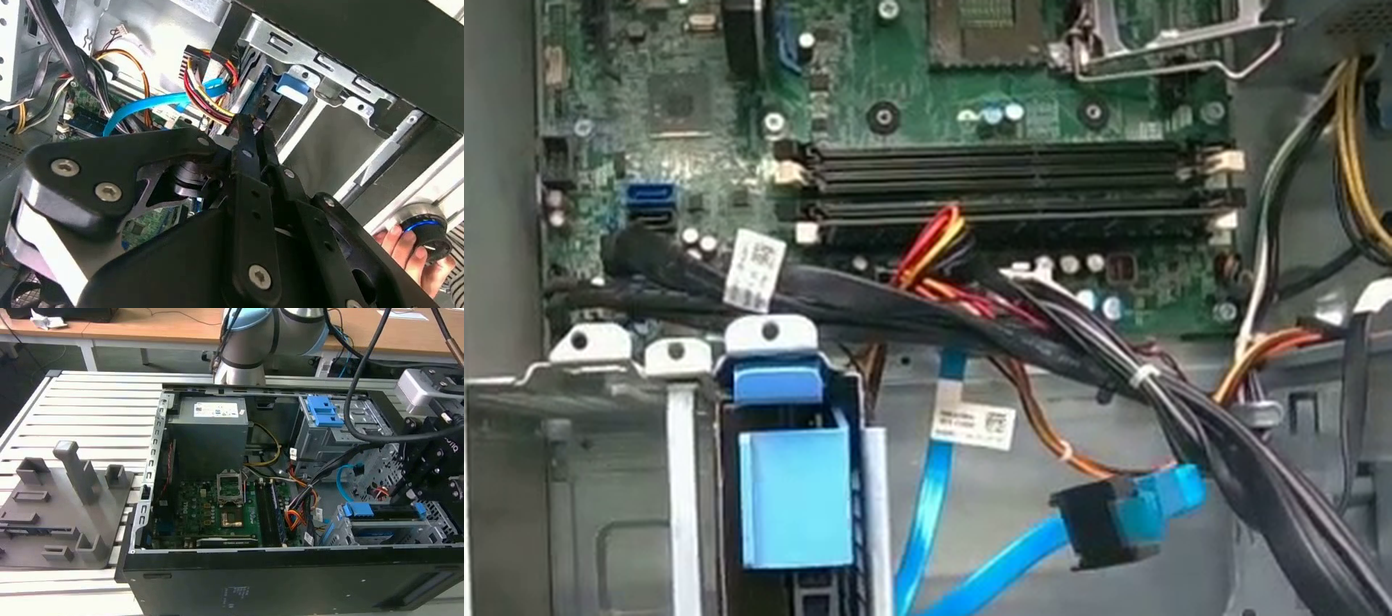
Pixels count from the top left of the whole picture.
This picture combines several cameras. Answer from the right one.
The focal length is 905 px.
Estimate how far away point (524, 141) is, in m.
0.29
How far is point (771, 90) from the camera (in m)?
0.32
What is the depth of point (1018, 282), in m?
0.29
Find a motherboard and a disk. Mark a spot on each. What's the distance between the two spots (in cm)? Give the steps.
Motherboard: pixel (988, 68), depth ~ 31.9 cm
Disk: pixel (796, 482), depth ~ 17.2 cm
Gap across the image ~ 15.3 cm
Depth gap = 31.9 - 17.2 = 14.7 cm
Straight-line distance = sqrt(gap across the image**2 + depth gap**2) = sqrt(15.3**2 + 14.7**2) = 21.2 cm
